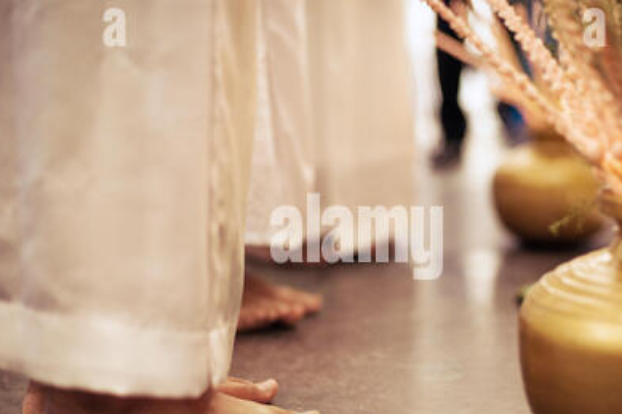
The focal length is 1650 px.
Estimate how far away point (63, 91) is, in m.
2.18
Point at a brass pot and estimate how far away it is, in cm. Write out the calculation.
Pixel: (547, 194)
Edge pixels: (509, 152), (587, 237)
Size in pixels = √((587 - 509)² + (237 - 152)²) = 115 px
True size ≈ 24.0 cm
Depth = focal length · true size / size in pixels = 1650 · 24.0 / 115 = 344.3 cm
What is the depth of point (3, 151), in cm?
225.3
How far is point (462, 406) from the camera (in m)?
2.51
